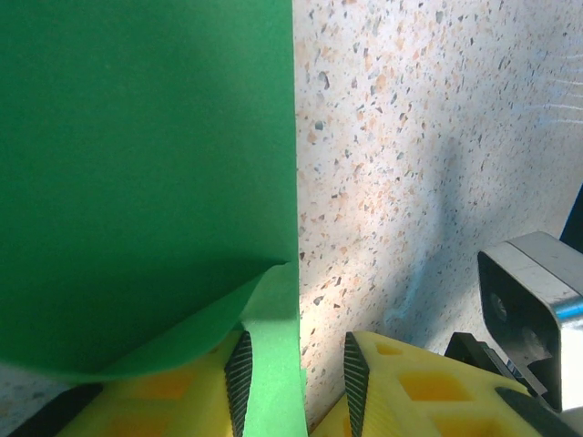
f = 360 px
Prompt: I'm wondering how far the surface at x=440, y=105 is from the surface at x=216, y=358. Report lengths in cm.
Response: 11.1 centimetres or so.

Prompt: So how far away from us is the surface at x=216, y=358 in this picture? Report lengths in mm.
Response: About 73 millimetres from the camera.

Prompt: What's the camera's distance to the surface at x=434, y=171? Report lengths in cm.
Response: Close to 14.0 centimetres.

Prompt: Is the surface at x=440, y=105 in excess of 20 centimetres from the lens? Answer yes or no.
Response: no

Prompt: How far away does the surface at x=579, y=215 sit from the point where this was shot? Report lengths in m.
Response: Maybe 0.500 metres.

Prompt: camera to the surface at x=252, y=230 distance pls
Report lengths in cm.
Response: It's about 7.9 centimetres away.

